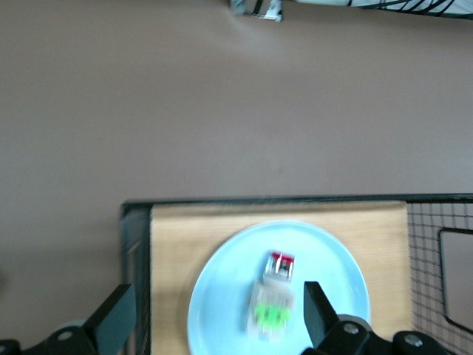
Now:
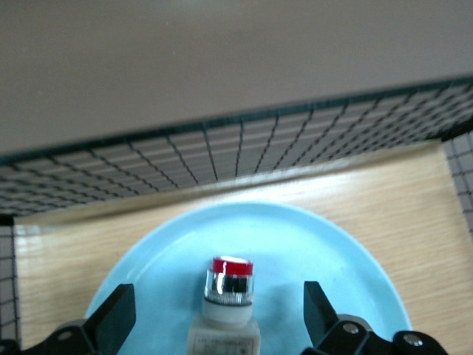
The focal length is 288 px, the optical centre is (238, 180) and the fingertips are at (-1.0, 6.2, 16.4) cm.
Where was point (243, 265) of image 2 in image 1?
[289, 259]
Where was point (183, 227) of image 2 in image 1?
[255, 232]
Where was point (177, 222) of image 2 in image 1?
[252, 230]
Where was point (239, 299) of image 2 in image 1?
[285, 277]
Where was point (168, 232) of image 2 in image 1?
[248, 233]
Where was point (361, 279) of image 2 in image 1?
[347, 275]
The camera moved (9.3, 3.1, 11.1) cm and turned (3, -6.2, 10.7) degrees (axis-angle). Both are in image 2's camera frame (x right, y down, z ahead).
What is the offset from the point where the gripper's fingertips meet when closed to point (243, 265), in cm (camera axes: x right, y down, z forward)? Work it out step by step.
Match in image 1: (289, 259)
Lens distortion: small
Corrected for the turn = (289, 259) rotated by (-3, 6.2, -10.7) degrees = (339, 264)
Disparity in x = 339 - 243 = 96 px
Pixels from centre = 339 - 238 = 101 px
Depth = (focal length * move right - pixels from centre * move ahead) / disparity = (288 * 9.3 - 101 * 11.1) / 96 = (2678.4 - 1121.1) / 96 = 1557.3 / 96 = 16.2 cm
Right of the camera = (x - centre x) * depth / focal length = (243 - 238) * 16.2 / 288 = 0.3 cm
Down from the camera = (y - centre y) * depth / focal length = (265 - 180) * 16.2 / 288 = 4.8 cm
From the fingertips = (right, down, depth) - fingertips = (0.3, 4.8, 16.2) - (-1.0, 6.2, 16.4) = (1.3, -1.4, -0.2) cm
Between the fingers? maybe
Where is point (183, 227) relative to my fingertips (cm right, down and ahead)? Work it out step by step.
Match in image 1: (255, 232)
Lens distortion: small
Corrected for the turn = (255, 232) rotated by (-3, 6.2, -10.7) degrees = (298, 241)
Disparity in x = 298 - 183 = 115 px
Pixels from centre = 298 - 238 = 60 px
Depth = (focal length * move right - pixels from centre * move ahead) / disparity = (288 * 9.3 - 60 * 11.1) / 115 = (2678.4 - 666) / 115 = 2012.4 / 115 = 17.5 cm
Right of the camera = (x - centre x) * depth / focal length = (183 - 238) * 17.5 / 288 = -3.3 cm
Down from the camera = (y - centre y) * depth / focal length = (227 - 180) * 17.5 / 288 = 2.9 cm
From the fingertips = (right, down, depth) - fingertips = (-3.3, 2.9, 17.5) - (-1.0, 6.2, 16.4) = (-2.3, -3.3, 1.1) cm
Between the fingers? no
